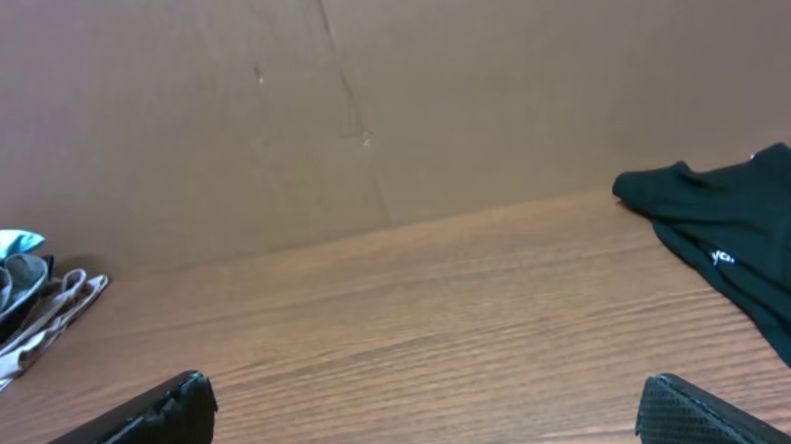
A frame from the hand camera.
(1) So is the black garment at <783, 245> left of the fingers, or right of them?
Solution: Right.
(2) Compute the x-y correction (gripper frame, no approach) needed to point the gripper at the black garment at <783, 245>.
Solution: It's 29.0cm to the right and 9.5cm down in the gripper's frame.
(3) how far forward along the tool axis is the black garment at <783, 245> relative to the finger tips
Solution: 26.1cm more.
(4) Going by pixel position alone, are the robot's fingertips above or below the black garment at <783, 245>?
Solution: The robot's fingertips appear below the black garment at <783, 245> in the shot.
